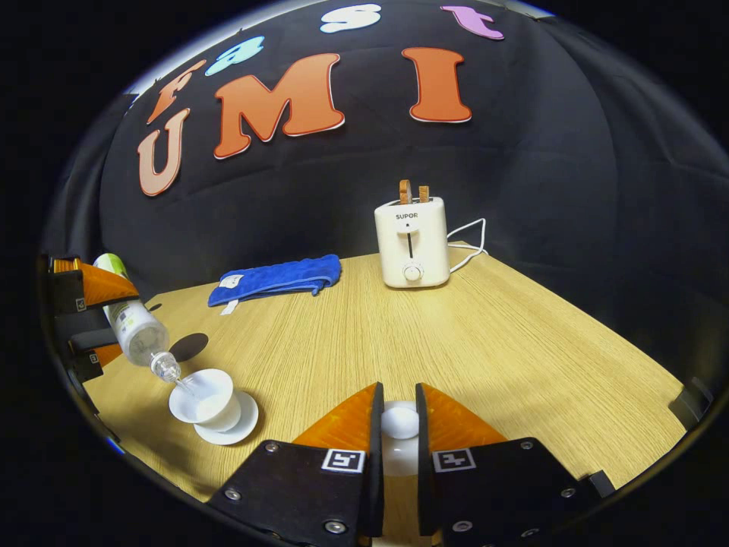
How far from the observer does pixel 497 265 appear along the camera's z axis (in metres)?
0.494

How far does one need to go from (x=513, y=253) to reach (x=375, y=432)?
0.720 metres

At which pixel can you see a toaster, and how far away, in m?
[412, 244], 0.415 m

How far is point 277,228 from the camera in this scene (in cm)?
65.0

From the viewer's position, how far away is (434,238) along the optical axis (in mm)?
406

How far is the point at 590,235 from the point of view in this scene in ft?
1.416

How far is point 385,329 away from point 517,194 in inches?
22.76

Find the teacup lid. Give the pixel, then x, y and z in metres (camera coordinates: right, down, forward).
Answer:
[400, 423], at (0.015, 0.085, 0.099)

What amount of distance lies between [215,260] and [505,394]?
32.12 inches

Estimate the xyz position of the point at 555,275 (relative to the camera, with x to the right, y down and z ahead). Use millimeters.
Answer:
(543, 2, 544)

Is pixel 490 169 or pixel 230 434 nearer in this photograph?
pixel 230 434

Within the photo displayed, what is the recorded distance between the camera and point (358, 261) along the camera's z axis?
694 mm

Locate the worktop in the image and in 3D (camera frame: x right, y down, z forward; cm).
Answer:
(515, 358), at (16.2, 10.5, 21.3)

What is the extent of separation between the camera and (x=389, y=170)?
57.9 cm

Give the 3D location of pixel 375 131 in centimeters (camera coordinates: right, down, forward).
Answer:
(1.5, -40.8, 52.4)

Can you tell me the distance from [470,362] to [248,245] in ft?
2.186

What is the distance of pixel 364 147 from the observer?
54.8cm

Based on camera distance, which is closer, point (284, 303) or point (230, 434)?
point (230, 434)

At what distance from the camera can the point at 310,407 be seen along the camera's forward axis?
0.209 metres

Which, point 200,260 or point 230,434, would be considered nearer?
point 230,434

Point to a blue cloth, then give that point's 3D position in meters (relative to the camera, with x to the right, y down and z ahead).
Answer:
(276, 279), at (-0.209, 0.016, 0.548)
